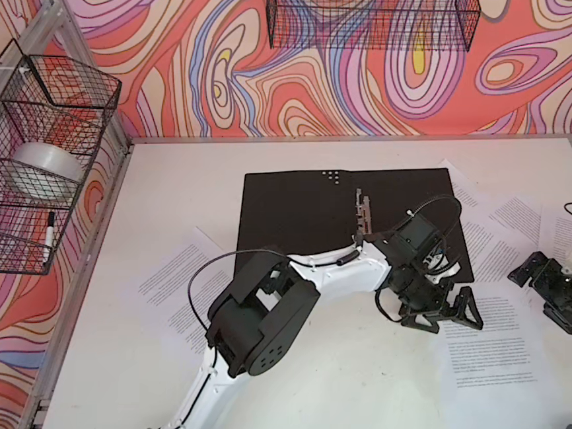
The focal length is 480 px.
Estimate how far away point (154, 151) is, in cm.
125.1
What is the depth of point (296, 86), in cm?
116.5
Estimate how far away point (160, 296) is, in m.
0.96
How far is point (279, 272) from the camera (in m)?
0.59
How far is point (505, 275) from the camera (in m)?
1.00
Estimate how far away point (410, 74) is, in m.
1.14
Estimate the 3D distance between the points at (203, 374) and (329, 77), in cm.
75.9
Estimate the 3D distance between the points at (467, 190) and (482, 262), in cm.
19.5
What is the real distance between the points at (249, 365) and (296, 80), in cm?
76.0
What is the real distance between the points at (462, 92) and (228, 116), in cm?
58.5
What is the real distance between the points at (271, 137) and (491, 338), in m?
0.72
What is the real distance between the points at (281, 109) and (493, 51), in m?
0.52
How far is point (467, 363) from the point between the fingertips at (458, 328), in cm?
6.7
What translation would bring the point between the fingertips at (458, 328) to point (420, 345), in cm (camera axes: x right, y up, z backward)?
-6.5, -3.8, -2.0
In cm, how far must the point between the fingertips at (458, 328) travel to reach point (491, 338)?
8.3
